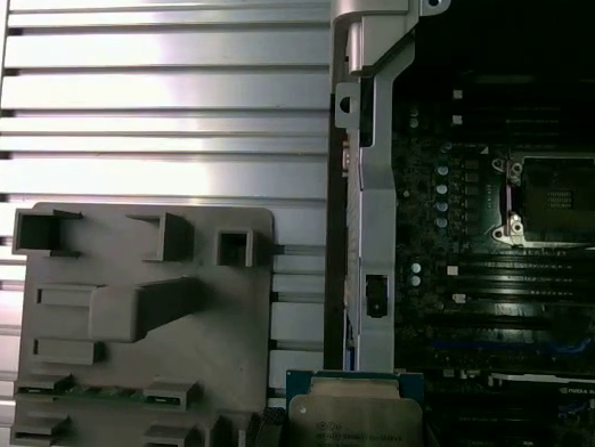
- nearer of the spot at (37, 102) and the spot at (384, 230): the spot at (384, 230)
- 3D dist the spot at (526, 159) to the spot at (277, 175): 0.199 m
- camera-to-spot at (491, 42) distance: 0.280 m
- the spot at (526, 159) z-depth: 0.359 m
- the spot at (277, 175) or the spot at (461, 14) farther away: the spot at (277, 175)
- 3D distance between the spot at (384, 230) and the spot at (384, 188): 0.020 m
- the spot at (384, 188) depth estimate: 0.216 m
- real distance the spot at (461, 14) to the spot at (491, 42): 0.053 m
